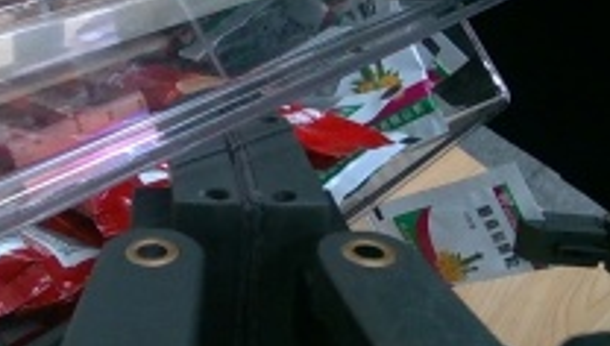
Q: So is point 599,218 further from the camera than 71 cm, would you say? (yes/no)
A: no
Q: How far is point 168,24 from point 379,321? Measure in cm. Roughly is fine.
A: 14 cm
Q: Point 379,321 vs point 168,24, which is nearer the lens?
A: point 379,321
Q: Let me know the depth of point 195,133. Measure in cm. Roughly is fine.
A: 10 cm
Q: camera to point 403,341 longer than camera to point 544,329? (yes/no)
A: no
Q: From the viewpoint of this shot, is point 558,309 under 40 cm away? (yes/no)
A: no
